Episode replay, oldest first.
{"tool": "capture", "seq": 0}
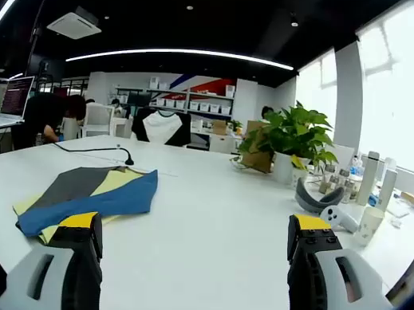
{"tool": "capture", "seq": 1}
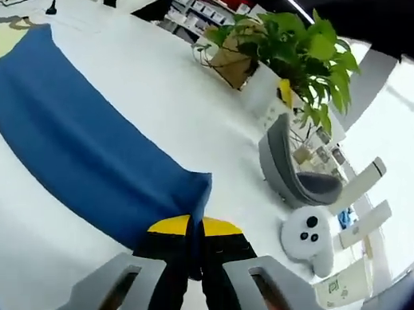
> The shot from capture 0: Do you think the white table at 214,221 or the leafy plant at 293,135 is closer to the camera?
the white table
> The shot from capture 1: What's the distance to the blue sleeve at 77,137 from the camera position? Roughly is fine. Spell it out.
four inches
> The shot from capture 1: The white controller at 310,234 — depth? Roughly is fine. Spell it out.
six inches
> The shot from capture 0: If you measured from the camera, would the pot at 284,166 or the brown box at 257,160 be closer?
the pot
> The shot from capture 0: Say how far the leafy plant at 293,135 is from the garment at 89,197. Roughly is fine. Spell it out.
twenty-eight inches
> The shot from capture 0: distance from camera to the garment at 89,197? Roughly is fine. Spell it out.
twelve inches
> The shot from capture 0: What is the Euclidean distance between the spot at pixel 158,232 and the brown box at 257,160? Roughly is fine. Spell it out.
twenty-seven inches
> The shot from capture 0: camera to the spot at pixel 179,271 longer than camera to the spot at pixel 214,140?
nope
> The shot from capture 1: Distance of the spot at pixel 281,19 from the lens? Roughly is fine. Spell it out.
eleven inches
